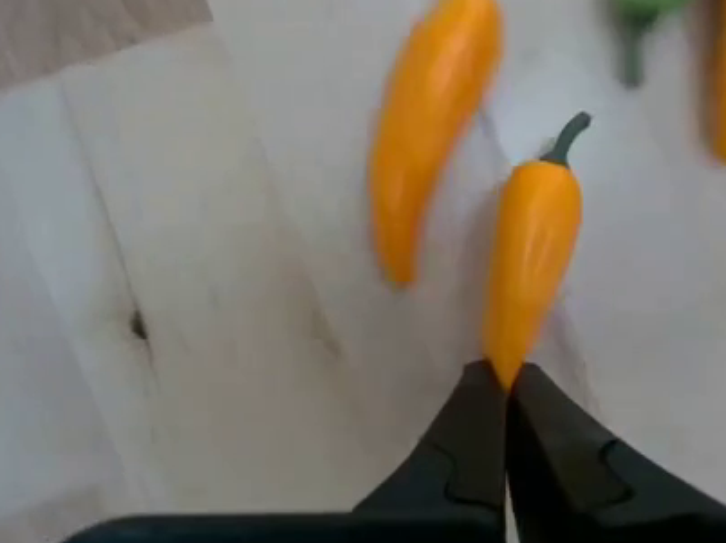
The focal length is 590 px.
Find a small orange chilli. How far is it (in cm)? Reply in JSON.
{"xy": [533, 235], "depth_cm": 9.9}
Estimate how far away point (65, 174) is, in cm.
10.7
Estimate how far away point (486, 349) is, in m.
0.105
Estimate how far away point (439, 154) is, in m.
0.109
